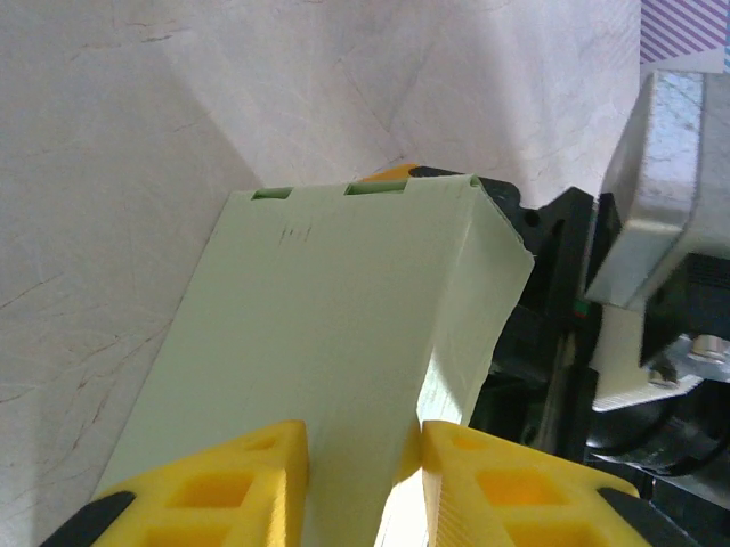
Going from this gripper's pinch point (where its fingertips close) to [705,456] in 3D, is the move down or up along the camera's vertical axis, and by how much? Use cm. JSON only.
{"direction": "down", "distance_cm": 2.7}

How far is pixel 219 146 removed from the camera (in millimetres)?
160

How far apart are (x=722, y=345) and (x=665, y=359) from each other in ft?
0.046

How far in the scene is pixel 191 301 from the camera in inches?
5.85

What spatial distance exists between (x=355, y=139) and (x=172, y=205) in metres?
0.093

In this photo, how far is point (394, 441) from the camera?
8.6 centimetres

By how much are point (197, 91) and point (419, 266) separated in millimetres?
106

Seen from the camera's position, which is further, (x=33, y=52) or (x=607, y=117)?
(x=607, y=117)

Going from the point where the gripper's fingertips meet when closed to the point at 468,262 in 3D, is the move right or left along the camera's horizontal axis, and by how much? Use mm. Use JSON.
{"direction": "right", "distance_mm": 23}

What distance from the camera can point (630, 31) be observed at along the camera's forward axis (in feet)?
1.646

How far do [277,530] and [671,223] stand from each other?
0.086 m

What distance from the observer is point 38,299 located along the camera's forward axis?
0.124 metres

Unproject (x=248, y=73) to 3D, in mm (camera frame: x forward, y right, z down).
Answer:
(165, -41, -75)

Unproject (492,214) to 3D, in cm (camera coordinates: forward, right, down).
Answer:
(10.4, 3.1, -1.4)

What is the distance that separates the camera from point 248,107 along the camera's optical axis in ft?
0.546

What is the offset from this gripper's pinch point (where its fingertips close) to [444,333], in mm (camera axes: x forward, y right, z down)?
(1, 17, -23)

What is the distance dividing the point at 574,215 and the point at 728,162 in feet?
0.209

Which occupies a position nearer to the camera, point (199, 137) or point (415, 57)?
point (199, 137)

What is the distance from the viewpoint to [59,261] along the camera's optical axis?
0.418 feet

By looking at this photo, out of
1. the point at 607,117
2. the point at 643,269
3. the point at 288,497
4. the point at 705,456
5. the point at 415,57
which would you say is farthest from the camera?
the point at 607,117

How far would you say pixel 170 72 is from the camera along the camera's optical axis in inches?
5.70

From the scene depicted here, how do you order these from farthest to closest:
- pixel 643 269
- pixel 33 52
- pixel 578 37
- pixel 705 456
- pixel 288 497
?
pixel 578 37 > pixel 705 456 > pixel 33 52 > pixel 643 269 > pixel 288 497

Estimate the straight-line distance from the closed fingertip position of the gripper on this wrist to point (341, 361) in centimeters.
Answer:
1.8

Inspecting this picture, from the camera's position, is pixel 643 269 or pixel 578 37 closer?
pixel 643 269

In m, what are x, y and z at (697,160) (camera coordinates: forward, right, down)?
(0.084, 0.064, -0.022)

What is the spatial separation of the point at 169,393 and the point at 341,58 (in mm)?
154

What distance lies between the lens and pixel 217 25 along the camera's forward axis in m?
0.155
